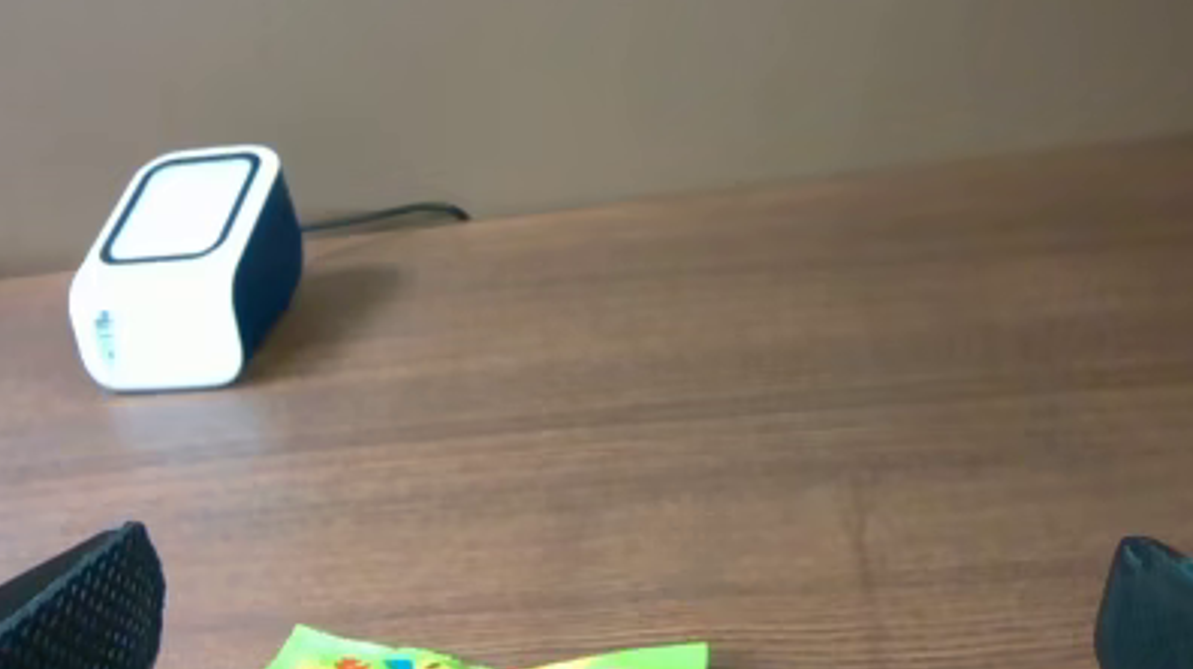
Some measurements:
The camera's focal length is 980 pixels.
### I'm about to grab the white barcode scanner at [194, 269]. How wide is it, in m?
~0.111 m

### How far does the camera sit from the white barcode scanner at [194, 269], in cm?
~48.1 cm

